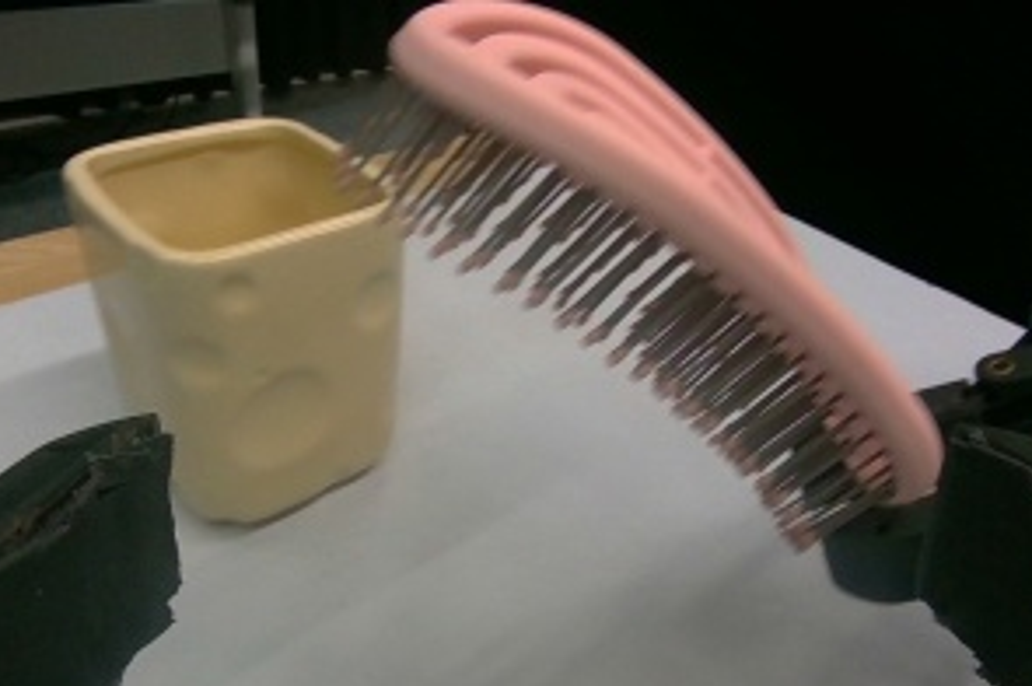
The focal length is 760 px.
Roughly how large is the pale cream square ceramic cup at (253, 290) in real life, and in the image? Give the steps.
Real size ≈ 12.9 cm
Opposite edges: (208, 127), (310, 495)
Size in the image = √((310 − 208)² + (495 − 127)²) = 382 px
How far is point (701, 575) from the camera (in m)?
0.28
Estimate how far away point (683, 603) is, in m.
0.27
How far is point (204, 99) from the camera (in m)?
2.05
